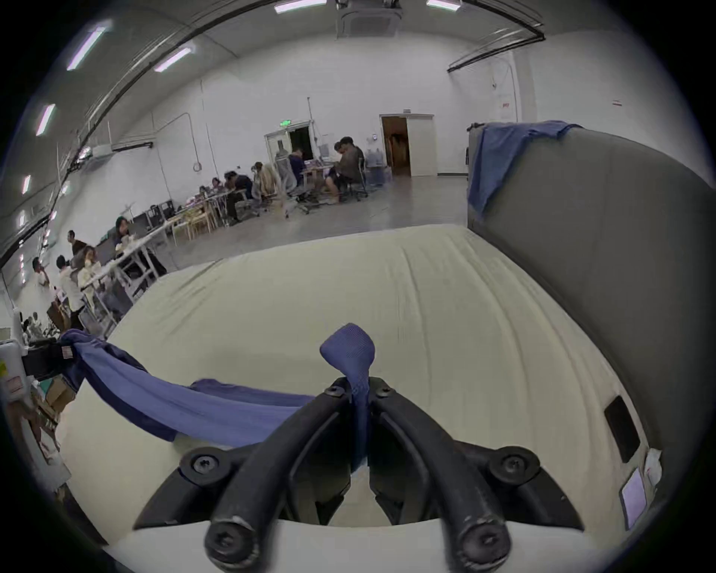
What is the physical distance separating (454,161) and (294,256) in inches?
284.74

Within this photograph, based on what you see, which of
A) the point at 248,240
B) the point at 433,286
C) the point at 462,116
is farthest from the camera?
the point at 462,116

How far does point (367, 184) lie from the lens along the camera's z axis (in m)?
5.02

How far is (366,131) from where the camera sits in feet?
17.20

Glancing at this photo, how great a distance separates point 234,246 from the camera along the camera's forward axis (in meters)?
2.84

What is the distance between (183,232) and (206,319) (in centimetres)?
529.4

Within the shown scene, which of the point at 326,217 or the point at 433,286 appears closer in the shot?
the point at 433,286

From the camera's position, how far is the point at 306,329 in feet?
1.75

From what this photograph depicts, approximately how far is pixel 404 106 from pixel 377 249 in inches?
263.17

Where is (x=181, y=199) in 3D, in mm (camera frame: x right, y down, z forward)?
(-6544, -3241, 5639)

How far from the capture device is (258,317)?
596mm

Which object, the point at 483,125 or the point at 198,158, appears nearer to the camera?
the point at 483,125

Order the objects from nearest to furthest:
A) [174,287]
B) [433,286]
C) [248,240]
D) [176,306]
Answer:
[433,286] → [176,306] → [174,287] → [248,240]

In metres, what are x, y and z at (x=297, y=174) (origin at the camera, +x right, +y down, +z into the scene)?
(-1.026, -1.896, 3.160)

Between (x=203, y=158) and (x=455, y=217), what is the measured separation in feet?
25.36

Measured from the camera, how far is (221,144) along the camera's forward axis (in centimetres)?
489.0

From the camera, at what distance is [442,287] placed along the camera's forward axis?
60.0 cm

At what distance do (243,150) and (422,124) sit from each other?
5658 mm

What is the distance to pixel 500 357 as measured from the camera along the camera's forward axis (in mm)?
376

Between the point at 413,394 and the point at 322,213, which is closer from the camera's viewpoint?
the point at 413,394

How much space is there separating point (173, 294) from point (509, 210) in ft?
5.00

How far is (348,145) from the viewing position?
11.598ft

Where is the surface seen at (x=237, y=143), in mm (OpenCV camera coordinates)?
(-3815, -4541, 4988)
